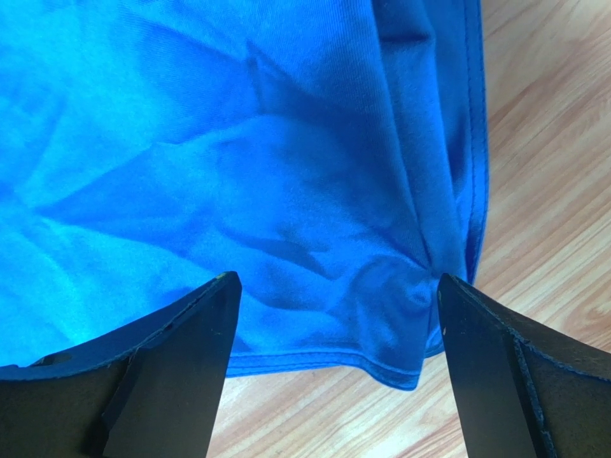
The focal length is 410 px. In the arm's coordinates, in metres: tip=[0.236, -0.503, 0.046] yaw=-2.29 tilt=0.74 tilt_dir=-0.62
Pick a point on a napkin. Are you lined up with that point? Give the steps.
Napkin: pixel (214, 143)
Where the gripper would land if lowered vertically: (345, 269)
Error right in the image ≈ -0.055 m
Error up in the image ≈ 0.053 m
Image right, in the arm's axes = (cos(yaw), sin(yaw)) = (cos(-2.29), sin(-2.29)) = (-0.659, -0.752)
Image up, in the arm's axes = (-sin(yaw), cos(yaw)) = (0.752, -0.659)
Move = error right × image right + error up × image up = -0.055 × (-0.659, -0.752) + 0.053 × (0.752, -0.659) = (0.076, 0.006) m
Goal = tip + move = (0.236, -0.503) + (0.076, 0.006) = (0.312, -0.497) m
Distance to move = √(0.076² + 0.006²) = 0.076 m
Lined up (within 0.02 m)? 0.076 ≥ 0.02, so no
